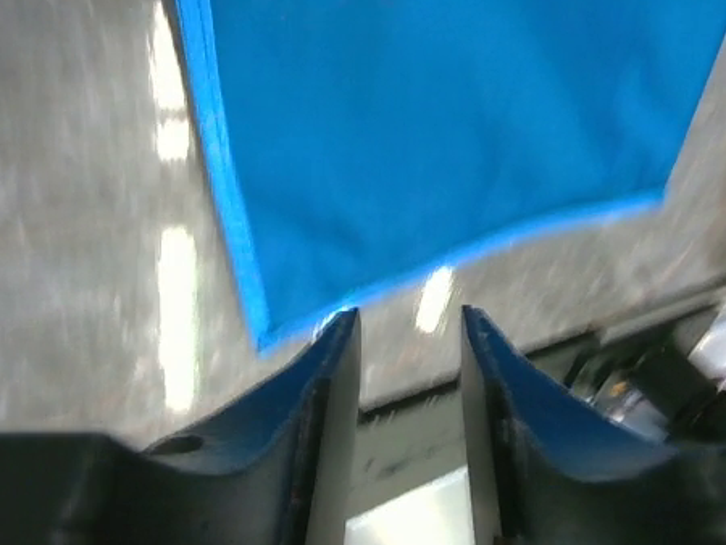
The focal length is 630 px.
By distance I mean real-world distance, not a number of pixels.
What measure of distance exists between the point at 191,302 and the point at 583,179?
0.21 metres

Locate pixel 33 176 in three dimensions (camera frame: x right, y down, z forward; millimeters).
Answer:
(-96, -28, 191)

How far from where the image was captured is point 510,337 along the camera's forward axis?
414 millimetres

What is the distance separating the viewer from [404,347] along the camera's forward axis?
1.170 feet

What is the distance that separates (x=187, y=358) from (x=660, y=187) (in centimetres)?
28.2

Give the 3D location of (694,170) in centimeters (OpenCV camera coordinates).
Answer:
(21.5, -6.6, 39.1)

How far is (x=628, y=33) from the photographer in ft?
0.88

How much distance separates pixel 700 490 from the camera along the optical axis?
0.03m

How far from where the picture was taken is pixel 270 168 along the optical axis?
22.6cm

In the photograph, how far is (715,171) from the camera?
40.8 cm

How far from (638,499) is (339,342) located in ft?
0.28

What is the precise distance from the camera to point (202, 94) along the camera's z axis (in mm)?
195

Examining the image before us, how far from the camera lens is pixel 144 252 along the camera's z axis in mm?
228

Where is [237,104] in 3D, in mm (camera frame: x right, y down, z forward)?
(-40, -54, 204)

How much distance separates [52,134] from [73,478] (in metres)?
0.17

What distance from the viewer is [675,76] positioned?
30.5cm

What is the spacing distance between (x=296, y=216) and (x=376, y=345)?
0.12 metres

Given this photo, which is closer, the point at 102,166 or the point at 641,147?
the point at 102,166

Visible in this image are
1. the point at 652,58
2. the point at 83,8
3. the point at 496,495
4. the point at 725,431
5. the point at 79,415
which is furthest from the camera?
the point at 725,431

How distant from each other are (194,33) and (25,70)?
4.5cm

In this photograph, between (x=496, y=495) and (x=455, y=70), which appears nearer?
(x=496, y=495)

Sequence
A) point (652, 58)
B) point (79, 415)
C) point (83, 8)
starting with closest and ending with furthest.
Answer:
point (83, 8) → point (79, 415) → point (652, 58)
